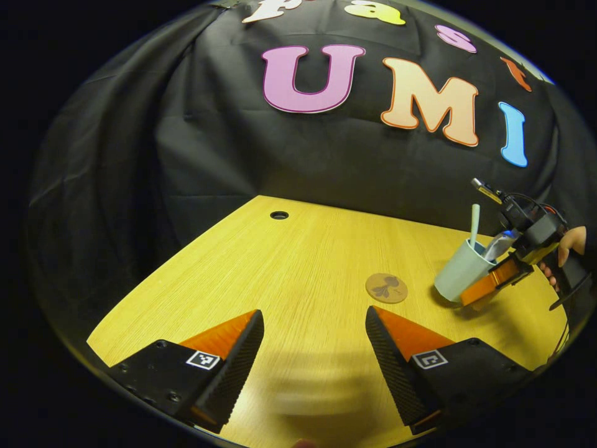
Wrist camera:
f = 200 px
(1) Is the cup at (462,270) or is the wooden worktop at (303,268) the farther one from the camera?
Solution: The wooden worktop.
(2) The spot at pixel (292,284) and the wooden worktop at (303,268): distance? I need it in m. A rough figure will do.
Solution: About 0.05 m.
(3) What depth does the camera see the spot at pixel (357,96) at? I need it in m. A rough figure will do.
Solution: About 0.45 m.
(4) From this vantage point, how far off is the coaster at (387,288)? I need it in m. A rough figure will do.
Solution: About 0.33 m.
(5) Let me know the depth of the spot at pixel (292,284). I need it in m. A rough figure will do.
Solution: About 0.34 m.
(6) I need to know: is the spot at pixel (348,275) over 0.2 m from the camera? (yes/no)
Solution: Yes.
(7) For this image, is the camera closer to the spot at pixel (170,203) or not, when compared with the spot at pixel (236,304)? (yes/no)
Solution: No.
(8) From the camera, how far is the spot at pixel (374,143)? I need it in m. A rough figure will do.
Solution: About 0.52 m.
